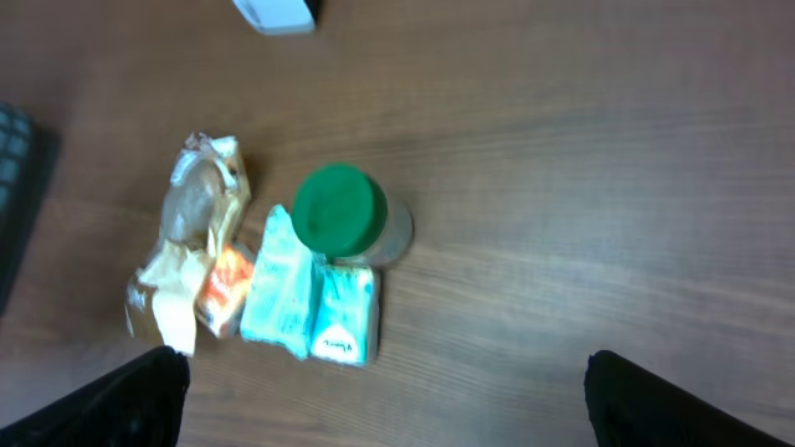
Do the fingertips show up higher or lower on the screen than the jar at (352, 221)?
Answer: lower
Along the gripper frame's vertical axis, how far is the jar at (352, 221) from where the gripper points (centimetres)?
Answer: down by 4.2
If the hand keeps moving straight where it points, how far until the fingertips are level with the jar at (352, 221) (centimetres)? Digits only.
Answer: 17.6
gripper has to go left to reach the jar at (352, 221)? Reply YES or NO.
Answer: YES
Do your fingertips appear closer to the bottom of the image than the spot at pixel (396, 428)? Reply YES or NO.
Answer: NO
